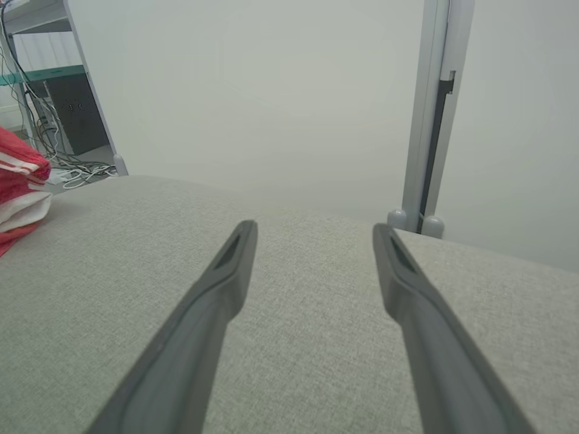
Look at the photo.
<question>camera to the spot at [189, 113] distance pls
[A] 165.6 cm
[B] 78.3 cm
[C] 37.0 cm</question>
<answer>B</answer>
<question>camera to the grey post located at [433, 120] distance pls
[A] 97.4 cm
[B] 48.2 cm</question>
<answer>B</answer>
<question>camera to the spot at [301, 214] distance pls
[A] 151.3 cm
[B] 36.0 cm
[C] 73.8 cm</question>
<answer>B</answer>
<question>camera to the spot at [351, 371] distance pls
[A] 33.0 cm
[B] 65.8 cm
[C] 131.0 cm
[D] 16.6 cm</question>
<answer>D</answer>
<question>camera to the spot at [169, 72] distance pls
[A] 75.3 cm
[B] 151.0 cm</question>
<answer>A</answer>
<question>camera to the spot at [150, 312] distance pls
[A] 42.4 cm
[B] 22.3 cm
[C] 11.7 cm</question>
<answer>B</answer>
